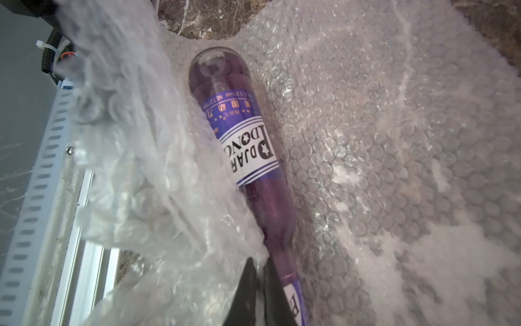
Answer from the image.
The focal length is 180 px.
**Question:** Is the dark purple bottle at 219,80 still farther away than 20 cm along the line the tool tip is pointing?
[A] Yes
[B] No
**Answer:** [B] No

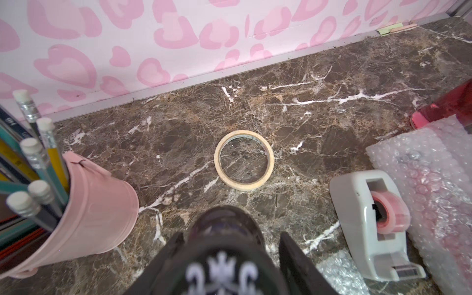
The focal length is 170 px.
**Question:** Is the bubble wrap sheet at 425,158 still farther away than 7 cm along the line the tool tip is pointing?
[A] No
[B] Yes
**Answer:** [B] Yes

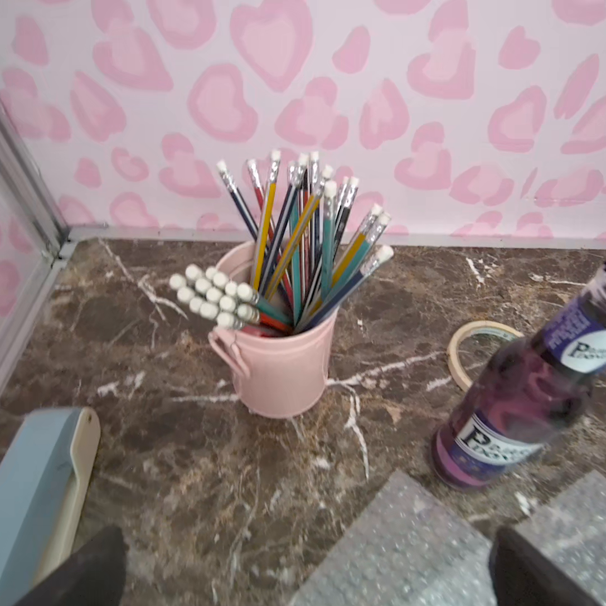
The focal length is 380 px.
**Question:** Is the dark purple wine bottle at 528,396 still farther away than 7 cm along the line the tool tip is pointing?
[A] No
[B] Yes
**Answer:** [B] Yes

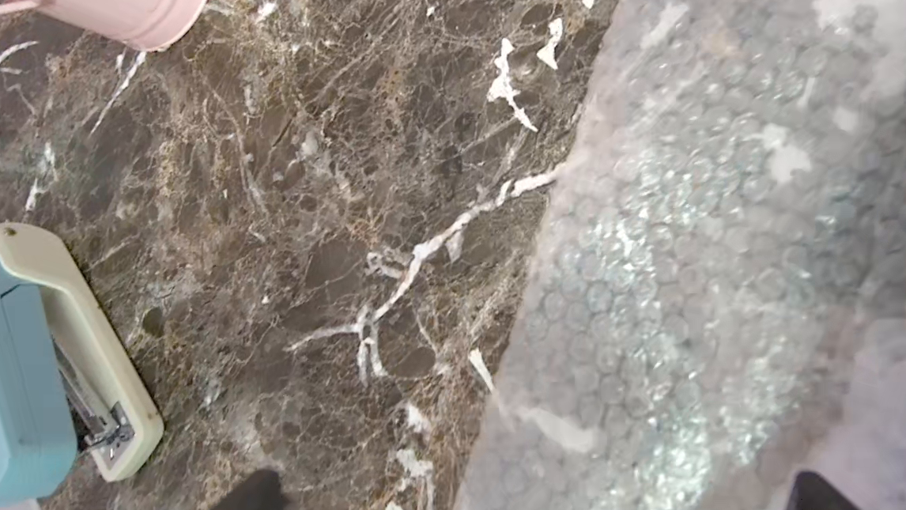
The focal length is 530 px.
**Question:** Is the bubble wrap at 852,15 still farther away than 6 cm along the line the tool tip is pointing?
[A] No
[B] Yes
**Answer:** [B] Yes

